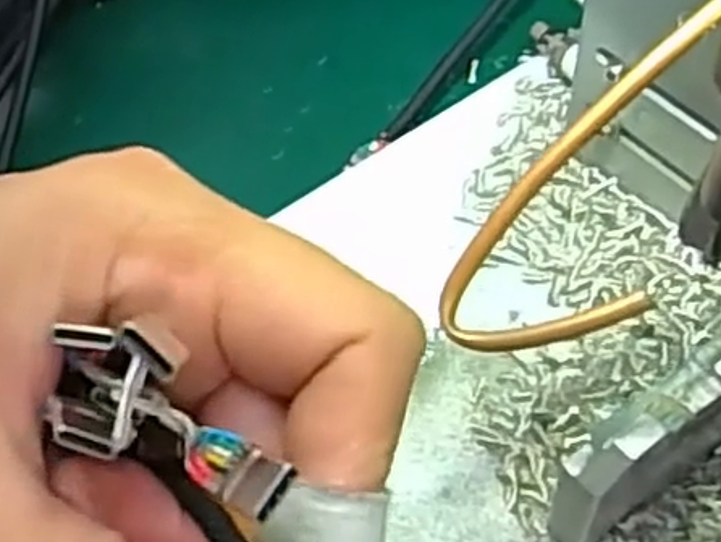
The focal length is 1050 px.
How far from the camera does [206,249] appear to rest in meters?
0.145

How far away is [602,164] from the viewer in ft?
0.938

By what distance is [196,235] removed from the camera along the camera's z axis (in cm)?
14.5

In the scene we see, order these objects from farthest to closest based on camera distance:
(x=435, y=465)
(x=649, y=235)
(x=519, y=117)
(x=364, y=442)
(x=519, y=117) → (x=649, y=235) → (x=435, y=465) → (x=364, y=442)

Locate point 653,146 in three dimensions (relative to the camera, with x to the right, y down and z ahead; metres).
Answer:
(0.073, -0.031, 0.263)

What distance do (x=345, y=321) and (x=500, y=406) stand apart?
0.113 metres

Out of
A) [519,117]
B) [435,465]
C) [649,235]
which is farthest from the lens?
[519,117]

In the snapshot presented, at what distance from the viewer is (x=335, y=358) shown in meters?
0.146

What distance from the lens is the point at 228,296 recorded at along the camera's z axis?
5.72 inches

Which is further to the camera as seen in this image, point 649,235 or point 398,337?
point 649,235

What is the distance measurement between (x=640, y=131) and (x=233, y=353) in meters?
0.153

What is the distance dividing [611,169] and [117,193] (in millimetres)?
173

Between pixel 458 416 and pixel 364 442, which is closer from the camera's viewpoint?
pixel 364 442

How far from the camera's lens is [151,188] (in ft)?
0.482

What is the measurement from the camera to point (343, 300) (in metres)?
0.147

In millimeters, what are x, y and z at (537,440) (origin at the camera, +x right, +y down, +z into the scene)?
(41, 40, 243)

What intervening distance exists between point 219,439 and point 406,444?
11.8 centimetres

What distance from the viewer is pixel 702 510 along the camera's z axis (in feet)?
0.743

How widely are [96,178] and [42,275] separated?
15mm

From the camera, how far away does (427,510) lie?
23.8 centimetres

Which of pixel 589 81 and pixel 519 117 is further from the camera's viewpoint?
pixel 519 117

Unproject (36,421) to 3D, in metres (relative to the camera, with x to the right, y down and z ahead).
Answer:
(-0.045, 0.021, 0.143)
